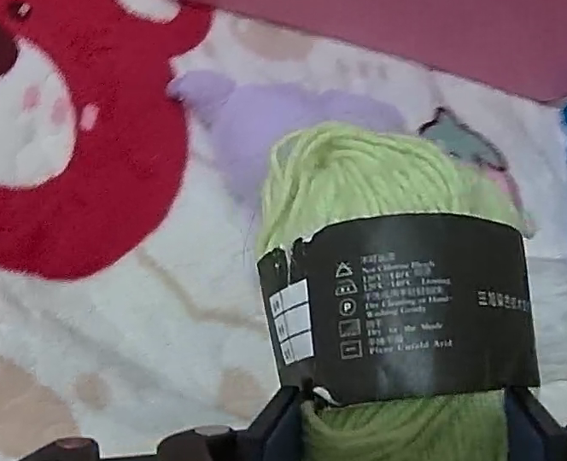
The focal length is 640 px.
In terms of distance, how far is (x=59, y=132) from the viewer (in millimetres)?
272

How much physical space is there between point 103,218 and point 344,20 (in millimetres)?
176

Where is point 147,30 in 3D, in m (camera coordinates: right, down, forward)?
(-0.073, -0.102, 0.313)

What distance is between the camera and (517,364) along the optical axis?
142 mm

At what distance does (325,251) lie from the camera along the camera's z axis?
0.484 ft

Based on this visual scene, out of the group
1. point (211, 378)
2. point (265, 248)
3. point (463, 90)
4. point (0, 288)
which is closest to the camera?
point (265, 248)

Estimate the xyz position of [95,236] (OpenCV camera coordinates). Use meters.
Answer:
(-0.079, 0.002, 0.259)

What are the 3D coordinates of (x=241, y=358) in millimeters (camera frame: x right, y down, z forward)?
(-18, 52, 260)

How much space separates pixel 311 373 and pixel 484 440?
0.145ft

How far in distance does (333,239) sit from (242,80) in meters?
0.197

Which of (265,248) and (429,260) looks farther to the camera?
(265,248)

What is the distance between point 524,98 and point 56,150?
0.995 ft

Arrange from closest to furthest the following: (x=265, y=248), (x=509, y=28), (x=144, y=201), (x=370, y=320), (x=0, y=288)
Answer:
1. (x=370, y=320)
2. (x=265, y=248)
3. (x=0, y=288)
4. (x=144, y=201)
5. (x=509, y=28)

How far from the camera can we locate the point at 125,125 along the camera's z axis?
11.27 inches

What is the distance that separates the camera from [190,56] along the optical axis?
318 millimetres

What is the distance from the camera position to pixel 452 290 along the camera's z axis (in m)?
0.139

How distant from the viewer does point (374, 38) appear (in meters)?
0.357

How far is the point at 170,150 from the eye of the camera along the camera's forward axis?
29.1 cm

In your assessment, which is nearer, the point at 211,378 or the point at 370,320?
the point at 370,320

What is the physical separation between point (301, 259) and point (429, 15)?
23.7cm

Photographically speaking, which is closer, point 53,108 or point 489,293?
point 489,293

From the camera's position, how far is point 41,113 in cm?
27.2
